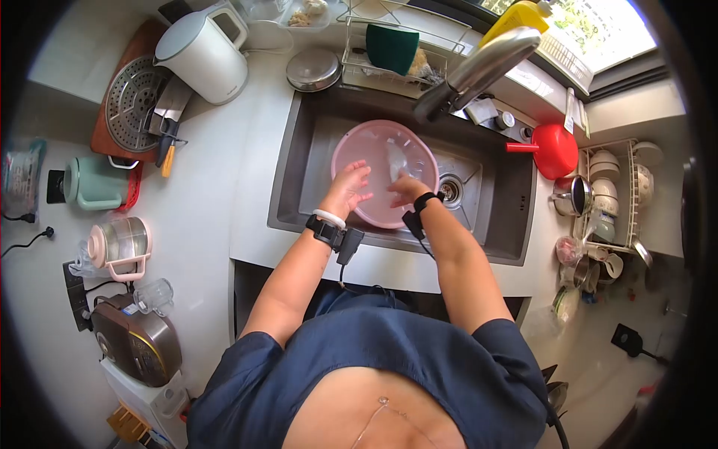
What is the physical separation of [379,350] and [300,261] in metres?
0.198

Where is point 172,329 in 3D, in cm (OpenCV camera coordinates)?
(-54.2, 34.2, 48.1)

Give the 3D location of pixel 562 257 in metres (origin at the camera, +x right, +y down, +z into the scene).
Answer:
(0.725, 0.134, 0.521)

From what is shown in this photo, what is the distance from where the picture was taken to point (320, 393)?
165mm

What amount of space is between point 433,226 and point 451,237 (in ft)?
0.198

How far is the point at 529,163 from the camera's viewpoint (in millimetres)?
553

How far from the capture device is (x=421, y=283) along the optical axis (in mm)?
530

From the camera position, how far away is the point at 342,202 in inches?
16.27

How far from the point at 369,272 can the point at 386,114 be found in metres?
0.442

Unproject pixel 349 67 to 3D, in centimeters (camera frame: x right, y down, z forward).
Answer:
(-0.1, -35.4, 45.9)

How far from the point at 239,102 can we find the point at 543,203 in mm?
954

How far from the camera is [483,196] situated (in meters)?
0.744

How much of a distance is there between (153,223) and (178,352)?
0.417 meters

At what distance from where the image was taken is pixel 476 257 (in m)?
0.316

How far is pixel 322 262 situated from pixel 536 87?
3.039 feet

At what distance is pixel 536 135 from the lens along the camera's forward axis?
0.502 meters

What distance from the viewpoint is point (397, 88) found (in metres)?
0.483

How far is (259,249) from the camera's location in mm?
530
